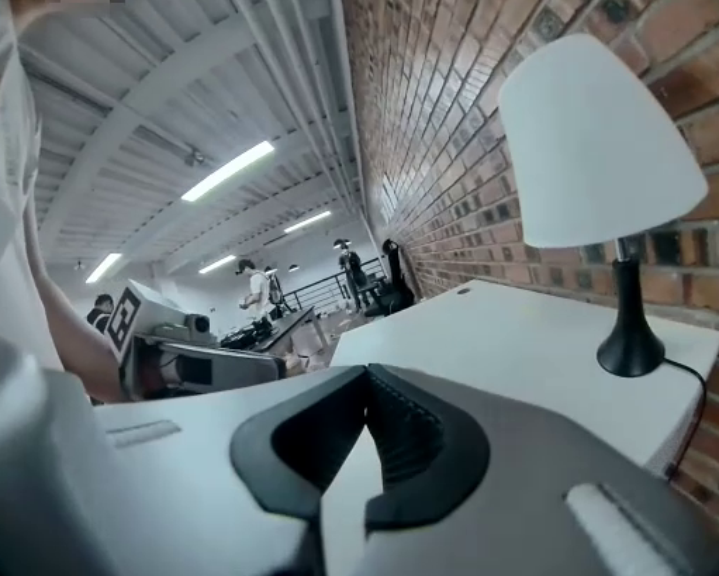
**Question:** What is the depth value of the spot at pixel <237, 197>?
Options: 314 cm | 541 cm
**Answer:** 314 cm

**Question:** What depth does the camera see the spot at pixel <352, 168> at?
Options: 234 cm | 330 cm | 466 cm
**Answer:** 330 cm

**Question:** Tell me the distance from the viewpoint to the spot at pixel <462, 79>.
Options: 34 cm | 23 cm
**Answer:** 34 cm

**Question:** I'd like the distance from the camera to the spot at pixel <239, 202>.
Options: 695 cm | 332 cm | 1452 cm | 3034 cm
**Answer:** 332 cm

